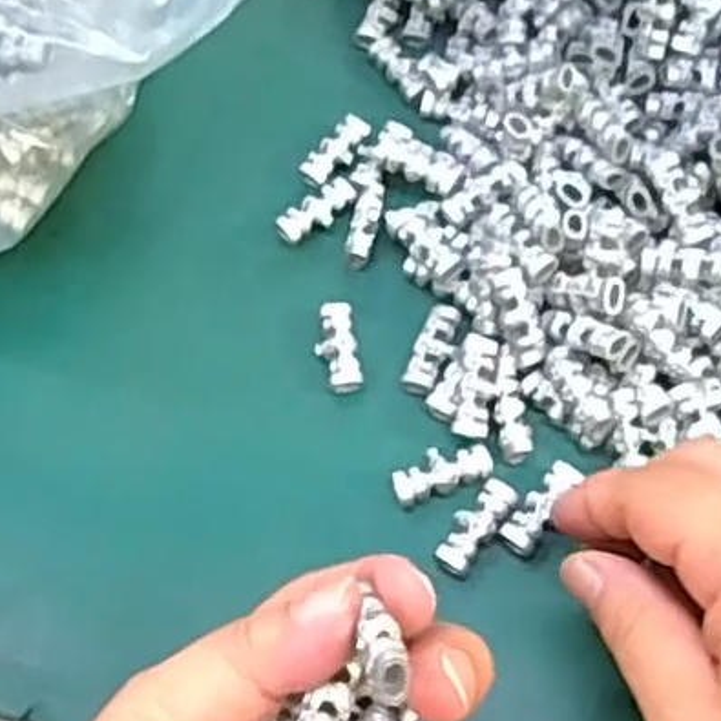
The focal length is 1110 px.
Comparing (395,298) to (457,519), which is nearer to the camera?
(457,519)

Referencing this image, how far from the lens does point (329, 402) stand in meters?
0.354

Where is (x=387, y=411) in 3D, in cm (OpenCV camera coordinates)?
(0.9, 1.6, 35.0)

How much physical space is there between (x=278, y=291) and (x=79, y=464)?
87 millimetres

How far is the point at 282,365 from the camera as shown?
14.26 inches

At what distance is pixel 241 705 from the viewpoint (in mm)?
230

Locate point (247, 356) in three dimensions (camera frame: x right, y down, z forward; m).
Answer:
(-0.037, -0.001, 0.364)

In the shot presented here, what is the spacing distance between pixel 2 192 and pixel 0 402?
0.221ft

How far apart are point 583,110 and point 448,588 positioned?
0.168 meters

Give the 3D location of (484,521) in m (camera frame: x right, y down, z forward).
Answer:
(0.036, 0.047, 0.326)

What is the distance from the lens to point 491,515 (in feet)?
1.071

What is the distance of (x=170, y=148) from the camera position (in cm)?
40.4

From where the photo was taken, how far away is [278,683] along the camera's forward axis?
9.02 inches

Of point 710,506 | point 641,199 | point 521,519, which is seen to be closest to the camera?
point 710,506

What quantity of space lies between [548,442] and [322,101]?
15.8 centimetres

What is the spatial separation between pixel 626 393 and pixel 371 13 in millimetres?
182

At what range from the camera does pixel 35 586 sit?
1.082ft

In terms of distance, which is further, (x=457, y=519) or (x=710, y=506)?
(x=457, y=519)

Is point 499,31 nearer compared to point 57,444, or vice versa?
point 57,444

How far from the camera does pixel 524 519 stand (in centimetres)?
32.6

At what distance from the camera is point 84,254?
0.383 m

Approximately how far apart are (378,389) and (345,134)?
0.328 ft

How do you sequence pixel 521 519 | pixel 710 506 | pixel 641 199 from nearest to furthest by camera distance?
pixel 710 506 → pixel 521 519 → pixel 641 199
